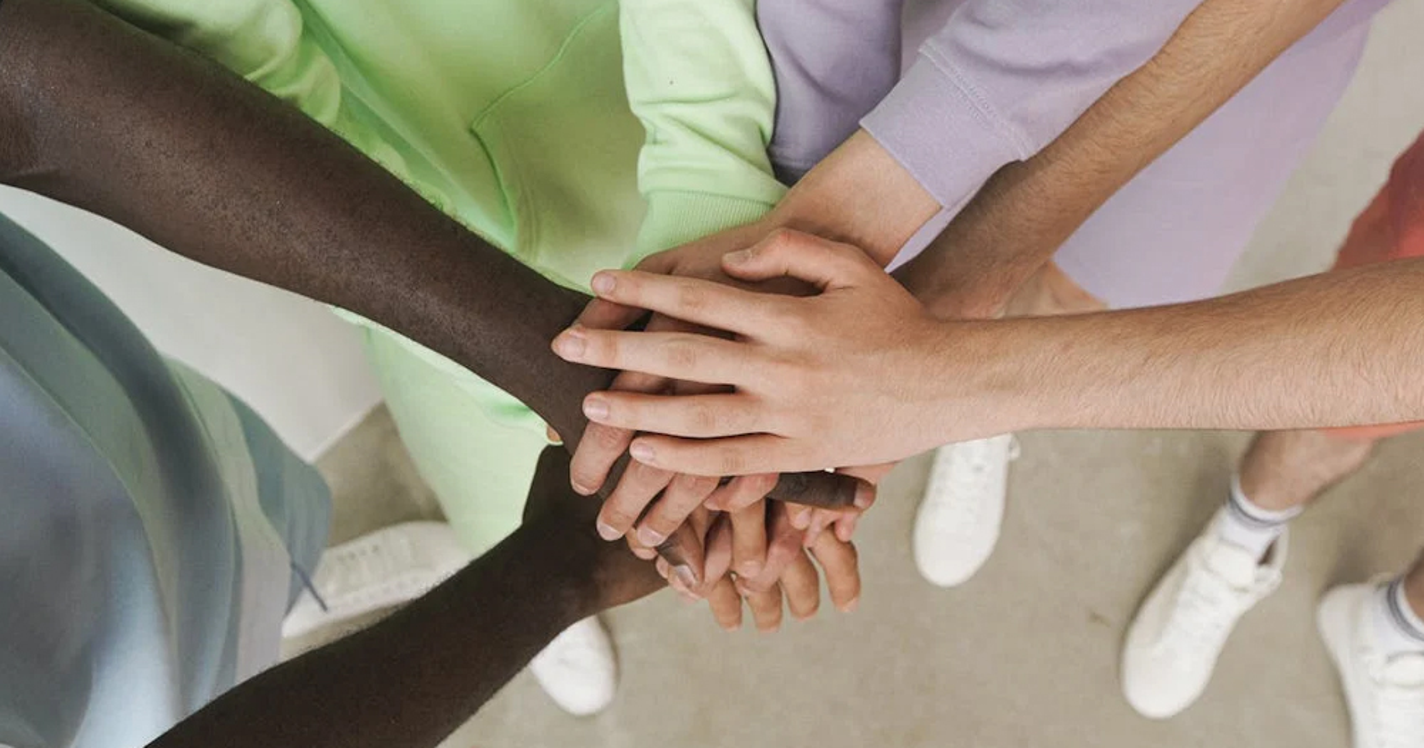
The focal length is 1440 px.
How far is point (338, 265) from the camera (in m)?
0.91
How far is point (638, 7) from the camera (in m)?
0.96
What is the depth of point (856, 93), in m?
1.02
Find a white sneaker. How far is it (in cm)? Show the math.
Location: (1194, 620)
Edges: (1132, 707), (1282, 534)
Span in the image = √((1282 - 1132)² + (707 - 534)²) = 229 px
Physical span ≈ 24.6 cm
Distance = focal length × physical span / span in the image = 1440 × 24.6 / 229 = 154.7 cm
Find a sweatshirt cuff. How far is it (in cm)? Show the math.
Location: (941, 133)
Edges: (893, 89), (990, 175)
Span in the image = √((990 - 893)² + (175 - 89)²) = 130 px
Physical span ≈ 8.7 cm
Distance = focal length × physical span / span in the image = 1440 × 8.7 / 130 = 96.4 cm
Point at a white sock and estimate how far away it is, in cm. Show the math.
Location: (1252, 522)
Edges: (1226, 509), (1279, 534)
Span in the image = √((1279 - 1226)² + (534 - 509)²) = 59 px
Physical span ≈ 6.3 cm
Distance = focal length × physical span / span in the image = 1440 × 6.3 / 59 = 153.8 cm
